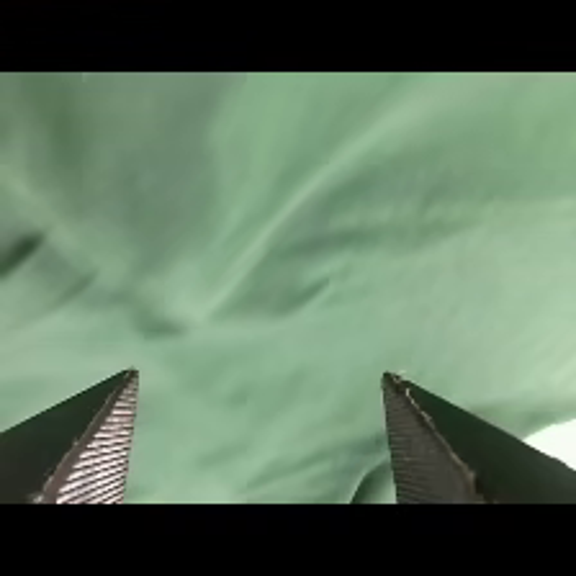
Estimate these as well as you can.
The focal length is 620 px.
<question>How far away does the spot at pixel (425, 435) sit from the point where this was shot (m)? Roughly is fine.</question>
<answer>0.09 m</answer>
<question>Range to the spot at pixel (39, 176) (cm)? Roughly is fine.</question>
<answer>16 cm</answer>
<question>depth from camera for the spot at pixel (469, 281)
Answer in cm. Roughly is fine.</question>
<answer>27 cm</answer>
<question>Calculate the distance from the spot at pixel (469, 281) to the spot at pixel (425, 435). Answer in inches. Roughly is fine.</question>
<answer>7 in</answer>
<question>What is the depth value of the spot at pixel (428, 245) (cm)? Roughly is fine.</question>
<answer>24 cm</answer>
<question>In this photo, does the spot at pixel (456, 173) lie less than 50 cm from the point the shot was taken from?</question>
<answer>yes</answer>
